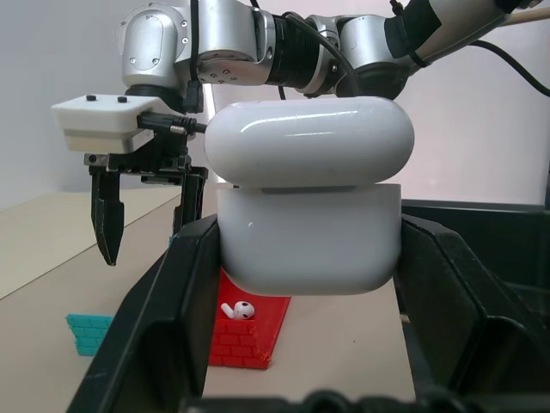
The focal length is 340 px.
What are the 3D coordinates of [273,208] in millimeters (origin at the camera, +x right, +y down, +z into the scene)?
(0, 0, 86)

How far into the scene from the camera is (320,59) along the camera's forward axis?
29.4 centimetres

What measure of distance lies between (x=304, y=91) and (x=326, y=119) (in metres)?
0.265

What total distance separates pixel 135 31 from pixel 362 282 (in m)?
0.256

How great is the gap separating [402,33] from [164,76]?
0.201m

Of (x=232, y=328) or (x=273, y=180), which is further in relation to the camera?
(x=232, y=328)

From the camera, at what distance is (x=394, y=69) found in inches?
11.71

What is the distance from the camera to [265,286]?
8.8 centimetres

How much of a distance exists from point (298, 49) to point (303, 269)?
249mm

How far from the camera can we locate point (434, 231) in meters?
0.076

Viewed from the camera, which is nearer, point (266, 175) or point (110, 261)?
point (266, 175)

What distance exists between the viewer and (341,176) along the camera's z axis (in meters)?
0.080

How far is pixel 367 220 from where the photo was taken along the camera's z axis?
8.5 centimetres

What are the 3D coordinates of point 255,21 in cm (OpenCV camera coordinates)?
(-1.6, -15.1, 27.1)

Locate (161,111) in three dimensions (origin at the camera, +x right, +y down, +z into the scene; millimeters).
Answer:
(-73, -63, 216)

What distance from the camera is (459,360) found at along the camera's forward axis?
0.064 meters

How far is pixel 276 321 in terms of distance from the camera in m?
0.251

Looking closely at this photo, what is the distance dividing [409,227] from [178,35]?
242 mm

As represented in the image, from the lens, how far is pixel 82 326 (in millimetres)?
232

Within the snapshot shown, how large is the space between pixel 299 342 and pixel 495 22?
27.7cm
